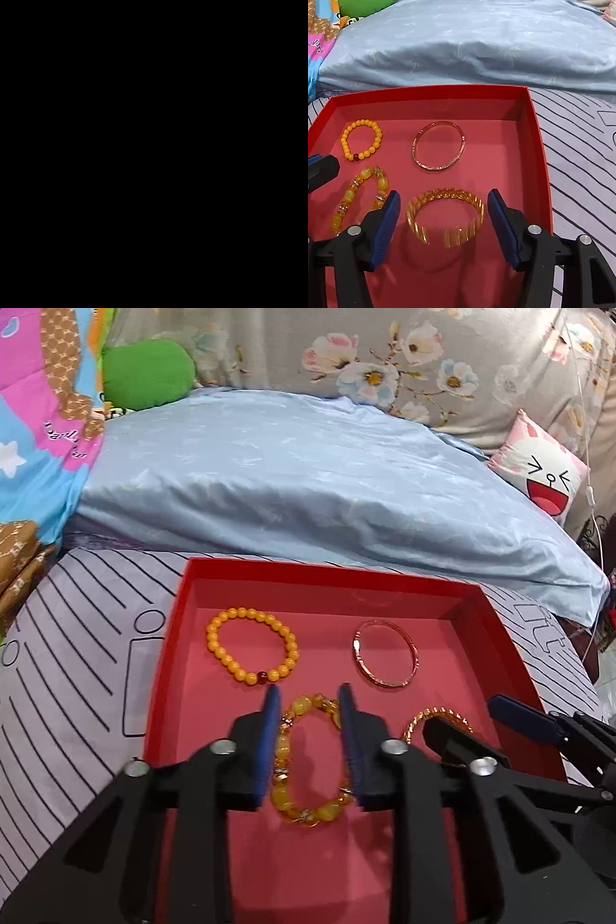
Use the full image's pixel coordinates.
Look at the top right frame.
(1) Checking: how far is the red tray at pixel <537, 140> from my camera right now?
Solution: About 13 centimeters
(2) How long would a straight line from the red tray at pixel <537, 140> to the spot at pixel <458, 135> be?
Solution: About 9 centimeters
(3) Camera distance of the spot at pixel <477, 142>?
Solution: About 19 centimeters
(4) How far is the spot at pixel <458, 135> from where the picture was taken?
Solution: About 20 centimeters
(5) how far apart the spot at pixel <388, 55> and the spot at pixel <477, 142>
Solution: About 25 centimeters
